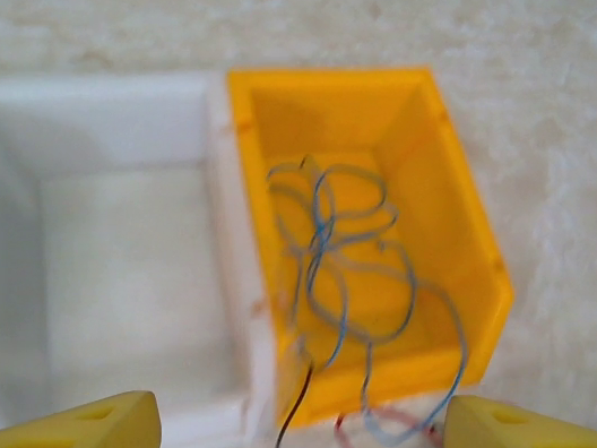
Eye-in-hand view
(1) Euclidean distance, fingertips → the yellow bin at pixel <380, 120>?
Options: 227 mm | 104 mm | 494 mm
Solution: 227 mm
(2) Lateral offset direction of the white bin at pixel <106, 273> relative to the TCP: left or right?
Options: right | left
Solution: left
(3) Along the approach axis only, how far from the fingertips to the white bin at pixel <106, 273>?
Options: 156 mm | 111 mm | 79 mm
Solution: 156 mm
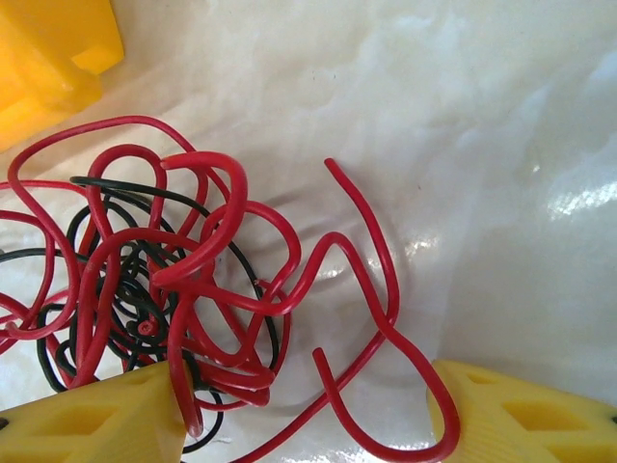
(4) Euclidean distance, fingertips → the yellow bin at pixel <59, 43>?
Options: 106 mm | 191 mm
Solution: 106 mm
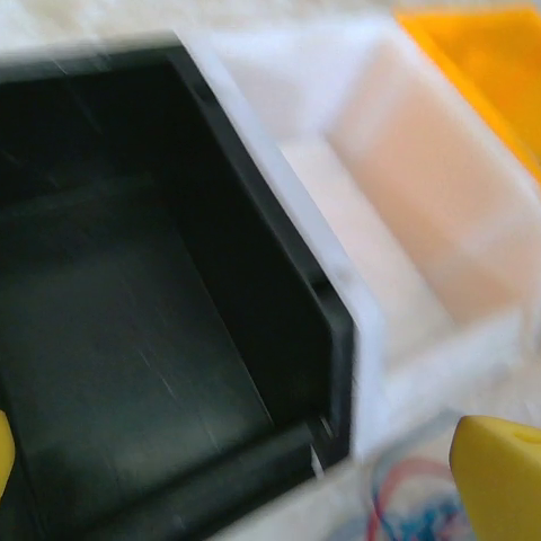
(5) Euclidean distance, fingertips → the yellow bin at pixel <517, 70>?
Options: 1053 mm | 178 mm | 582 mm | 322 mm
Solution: 322 mm
